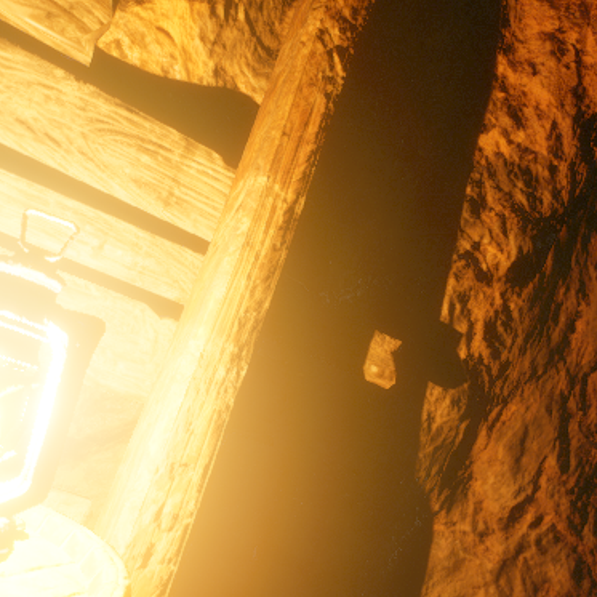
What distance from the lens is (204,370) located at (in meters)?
1.12

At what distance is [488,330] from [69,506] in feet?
5.77

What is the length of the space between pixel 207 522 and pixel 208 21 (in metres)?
1.71

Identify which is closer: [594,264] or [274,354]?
[274,354]

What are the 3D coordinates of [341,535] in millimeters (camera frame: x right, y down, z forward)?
(171, 982, 2058)

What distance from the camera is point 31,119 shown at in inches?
49.6

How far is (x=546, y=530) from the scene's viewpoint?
2.64m

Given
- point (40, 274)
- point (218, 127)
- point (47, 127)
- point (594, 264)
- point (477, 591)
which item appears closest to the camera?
point (40, 274)

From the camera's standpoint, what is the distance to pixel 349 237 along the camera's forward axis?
188cm

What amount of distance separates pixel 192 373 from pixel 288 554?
48.8 inches

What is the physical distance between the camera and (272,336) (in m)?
1.54

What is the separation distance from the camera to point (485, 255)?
7.19 feet

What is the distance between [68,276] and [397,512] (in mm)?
1683

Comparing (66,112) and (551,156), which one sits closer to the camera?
(66,112)

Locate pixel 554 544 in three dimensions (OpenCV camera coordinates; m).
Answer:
(1.27, 1.26, 2.65)

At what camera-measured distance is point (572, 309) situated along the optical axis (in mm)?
2674

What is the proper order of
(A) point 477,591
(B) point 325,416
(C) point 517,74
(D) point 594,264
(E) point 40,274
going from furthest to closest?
(D) point 594,264
(A) point 477,591
(C) point 517,74
(B) point 325,416
(E) point 40,274

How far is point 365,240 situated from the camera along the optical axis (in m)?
1.94

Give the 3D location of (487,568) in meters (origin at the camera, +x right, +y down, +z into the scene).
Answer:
(0.92, 1.34, 2.53)

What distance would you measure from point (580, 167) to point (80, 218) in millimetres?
2104

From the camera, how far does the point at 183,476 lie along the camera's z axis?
108 cm

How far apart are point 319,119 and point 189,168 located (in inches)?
14.8

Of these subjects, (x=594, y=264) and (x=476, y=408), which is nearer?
(x=476, y=408)
